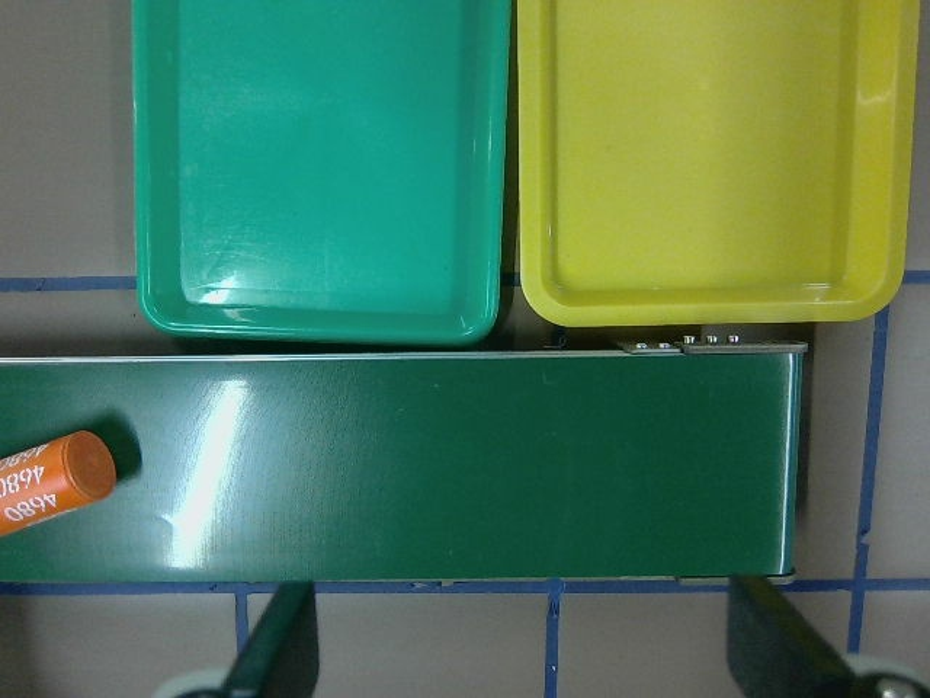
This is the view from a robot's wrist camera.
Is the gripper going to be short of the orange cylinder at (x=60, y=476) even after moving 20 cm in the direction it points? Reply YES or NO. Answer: YES
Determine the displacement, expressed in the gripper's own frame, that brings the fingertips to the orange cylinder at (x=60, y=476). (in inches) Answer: left by 10.4, down by 1.9, forward by 9.8
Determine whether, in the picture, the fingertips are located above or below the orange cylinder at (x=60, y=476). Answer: below
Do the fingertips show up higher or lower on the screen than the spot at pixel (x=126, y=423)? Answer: lower
